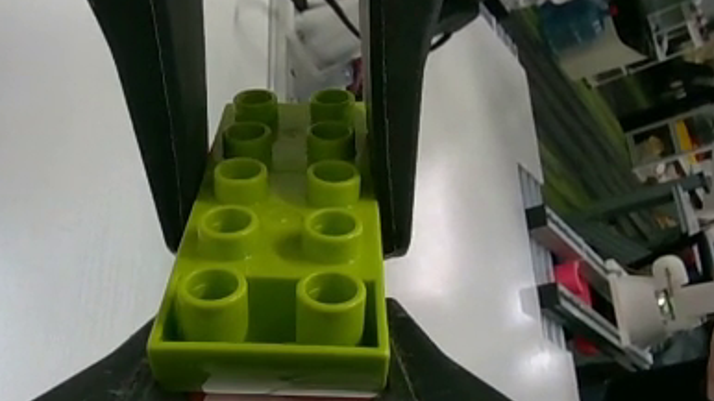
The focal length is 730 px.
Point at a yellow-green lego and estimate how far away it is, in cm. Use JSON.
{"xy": [270, 311], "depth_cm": 10.3}
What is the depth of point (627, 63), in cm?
526.2
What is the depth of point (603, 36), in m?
5.125
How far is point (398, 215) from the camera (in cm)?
12.7
